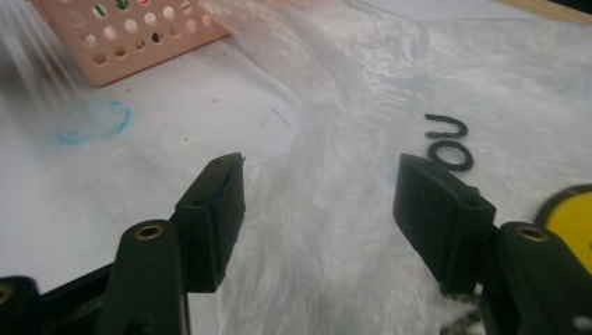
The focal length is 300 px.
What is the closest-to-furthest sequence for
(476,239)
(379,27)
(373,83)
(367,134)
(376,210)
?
(476,239) < (376,210) < (367,134) < (373,83) < (379,27)

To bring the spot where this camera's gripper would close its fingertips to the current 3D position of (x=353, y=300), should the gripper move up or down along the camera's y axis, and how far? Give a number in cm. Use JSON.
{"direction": "down", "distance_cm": 5.5}

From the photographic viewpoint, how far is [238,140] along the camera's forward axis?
0.659 feet

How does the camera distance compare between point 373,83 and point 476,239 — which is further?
point 373,83

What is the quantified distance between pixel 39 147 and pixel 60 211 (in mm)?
60

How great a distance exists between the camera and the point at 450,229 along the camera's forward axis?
0.075 meters

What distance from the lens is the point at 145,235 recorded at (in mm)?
71

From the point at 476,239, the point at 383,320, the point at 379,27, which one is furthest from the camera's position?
the point at 379,27

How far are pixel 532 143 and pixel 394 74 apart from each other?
0.338ft

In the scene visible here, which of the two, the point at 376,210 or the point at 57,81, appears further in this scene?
the point at 57,81

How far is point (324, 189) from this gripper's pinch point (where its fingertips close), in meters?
0.064

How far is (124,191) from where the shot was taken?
0.580 feet

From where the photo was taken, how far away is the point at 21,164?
0.189 meters

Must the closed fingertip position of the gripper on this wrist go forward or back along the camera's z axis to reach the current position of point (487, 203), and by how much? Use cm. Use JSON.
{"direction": "back", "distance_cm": 3.9}

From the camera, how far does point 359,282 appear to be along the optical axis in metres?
0.144

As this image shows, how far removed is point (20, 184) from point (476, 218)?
234 mm

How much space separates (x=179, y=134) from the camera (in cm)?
20.5

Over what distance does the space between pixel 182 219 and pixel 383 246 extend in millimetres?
112

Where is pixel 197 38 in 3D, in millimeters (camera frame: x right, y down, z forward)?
(-84, -111, 260)

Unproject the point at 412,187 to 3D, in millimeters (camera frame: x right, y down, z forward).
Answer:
(35, 6, 90)

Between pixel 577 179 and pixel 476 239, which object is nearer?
pixel 476 239

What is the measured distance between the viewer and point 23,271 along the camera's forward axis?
0.489 feet

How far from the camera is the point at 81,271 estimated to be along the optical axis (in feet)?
0.487

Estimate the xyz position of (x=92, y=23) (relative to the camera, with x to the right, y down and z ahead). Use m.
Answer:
(-0.136, -0.097, 0.203)

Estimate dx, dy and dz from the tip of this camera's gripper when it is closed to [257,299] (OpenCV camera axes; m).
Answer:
(-0.026, 0.055, 0.028)

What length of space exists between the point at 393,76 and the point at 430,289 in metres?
0.158

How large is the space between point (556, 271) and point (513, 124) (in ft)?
0.597
